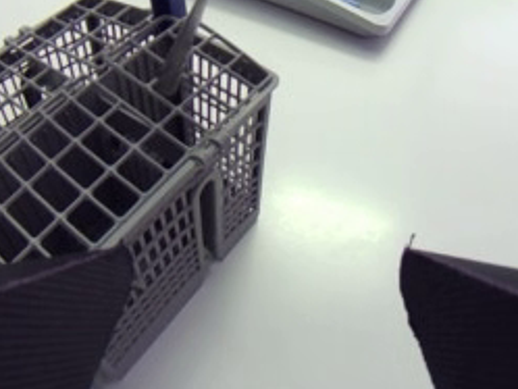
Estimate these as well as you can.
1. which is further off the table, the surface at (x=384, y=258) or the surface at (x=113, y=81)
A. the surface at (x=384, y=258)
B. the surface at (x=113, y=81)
B
